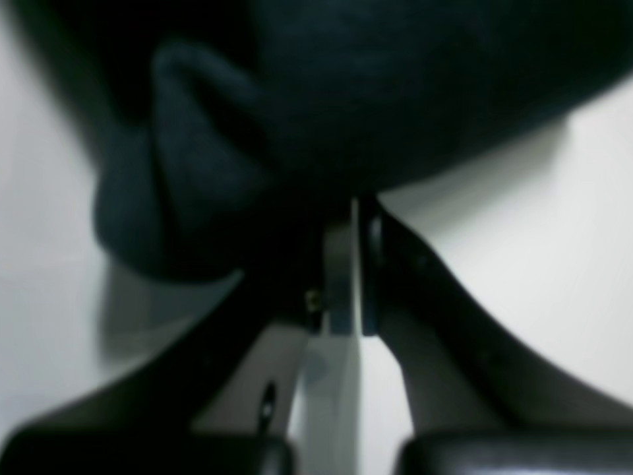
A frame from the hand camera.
Input: dist the point at (482, 208) to the point at (381, 434) (m)?
Output: Roughly 0.088 m
Input: What distance separates the point at (24, 372) from the camera (m)?
Output: Roughly 0.108 m
Input: the depth at the point at (86, 291) (m)?
Output: Roughly 0.109 m
Input: Compute the norm of the vector from the point at (24, 372) to the point at (490, 296). Give it in m.
Output: Roughly 0.148 m
Input: Please report the distance between the lens and the point at (482, 208). Give it in m.
Output: Roughly 0.126 m
Input: Is the point at (490, 296) nearer than 0.06 m to the camera or not? Reply YES or NO.
Output: NO
